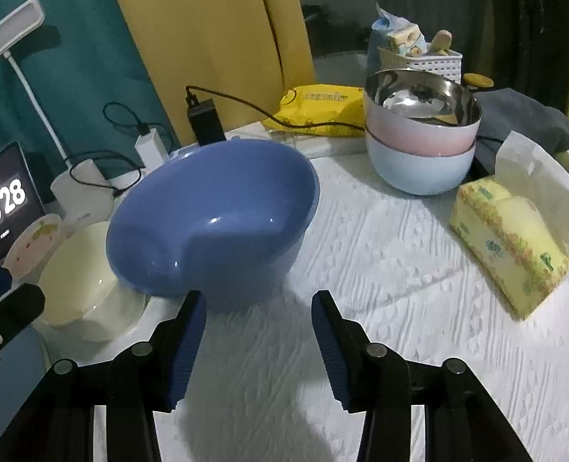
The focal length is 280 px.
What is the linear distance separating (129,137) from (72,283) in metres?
0.262

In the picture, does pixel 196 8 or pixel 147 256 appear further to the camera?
pixel 196 8

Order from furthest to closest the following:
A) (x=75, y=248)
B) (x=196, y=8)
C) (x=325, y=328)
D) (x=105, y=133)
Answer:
(x=105, y=133), (x=196, y=8), (x=75, y=248), (x=325, y=328)

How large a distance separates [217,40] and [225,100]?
0.092 metres

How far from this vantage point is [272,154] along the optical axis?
8.99 inches

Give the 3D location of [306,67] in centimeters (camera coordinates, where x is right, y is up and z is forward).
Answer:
(3.5, 23.1, 34.5)

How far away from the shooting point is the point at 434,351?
0.536 feet

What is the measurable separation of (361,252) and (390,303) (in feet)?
0.178

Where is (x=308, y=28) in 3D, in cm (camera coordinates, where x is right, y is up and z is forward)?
(6.5, 44.8, 49.5)

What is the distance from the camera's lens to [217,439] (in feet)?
0.484

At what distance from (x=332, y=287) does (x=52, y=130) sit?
16.97 inches

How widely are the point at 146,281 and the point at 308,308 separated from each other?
4.88 inches

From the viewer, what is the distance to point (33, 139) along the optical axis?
321 millimetres

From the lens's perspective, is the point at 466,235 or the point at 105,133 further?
the point at 105,133

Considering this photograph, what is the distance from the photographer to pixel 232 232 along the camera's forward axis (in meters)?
0.265

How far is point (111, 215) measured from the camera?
0.350 m

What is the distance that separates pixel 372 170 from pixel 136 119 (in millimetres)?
357

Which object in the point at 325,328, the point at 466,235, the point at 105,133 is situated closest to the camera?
the point at 325,328

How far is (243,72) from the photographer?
0.334 metres

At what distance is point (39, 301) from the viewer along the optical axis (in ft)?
0.321

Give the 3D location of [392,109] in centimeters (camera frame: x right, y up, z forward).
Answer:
(11.0, 11.9, 24.3)

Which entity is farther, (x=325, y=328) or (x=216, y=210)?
(x=216, y=210)

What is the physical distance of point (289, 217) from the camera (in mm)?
243
